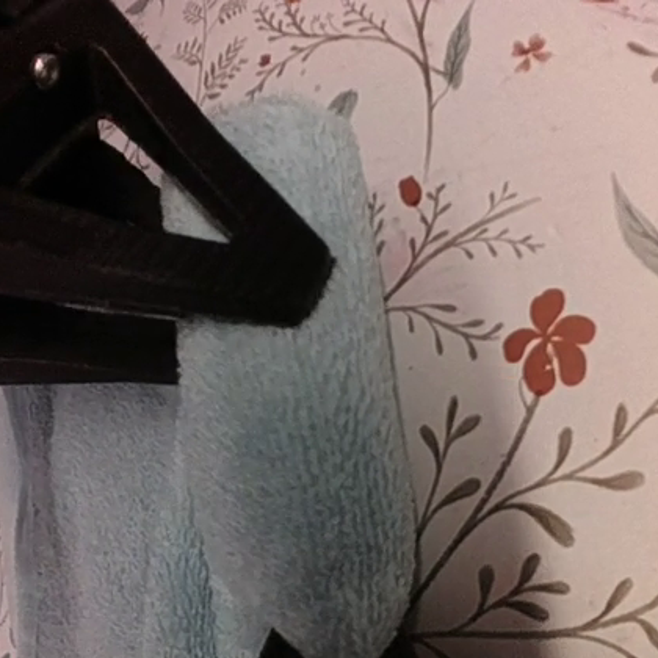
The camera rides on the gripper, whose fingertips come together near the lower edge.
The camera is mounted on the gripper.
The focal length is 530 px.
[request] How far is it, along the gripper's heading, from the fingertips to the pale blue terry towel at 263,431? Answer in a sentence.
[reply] In the gripper's forward direction, the gap from the tips to the pale blue terry towel at 263,431 measures 0.8 centimeters.
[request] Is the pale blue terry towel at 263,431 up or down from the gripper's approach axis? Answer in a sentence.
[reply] In the tool frame, pointing straight at the pale blue terry towel at 263,431 requires the gripper to move up.
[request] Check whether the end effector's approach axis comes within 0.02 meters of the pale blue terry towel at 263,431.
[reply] No
